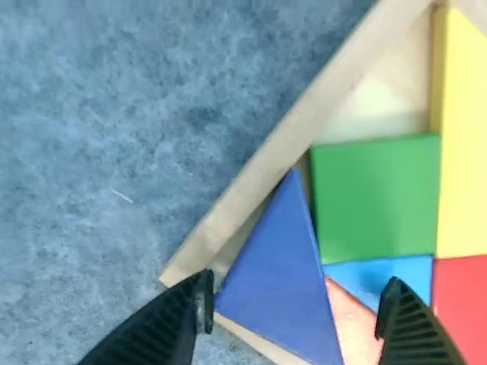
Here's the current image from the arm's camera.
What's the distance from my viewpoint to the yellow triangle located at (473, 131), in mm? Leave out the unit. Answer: 107
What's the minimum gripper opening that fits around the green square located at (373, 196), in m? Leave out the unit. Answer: 0.035
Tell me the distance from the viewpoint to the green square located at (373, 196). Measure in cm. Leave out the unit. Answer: 11.3
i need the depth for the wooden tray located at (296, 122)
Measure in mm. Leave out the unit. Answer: 109
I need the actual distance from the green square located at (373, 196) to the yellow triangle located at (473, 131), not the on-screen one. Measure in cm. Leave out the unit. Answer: 3.1
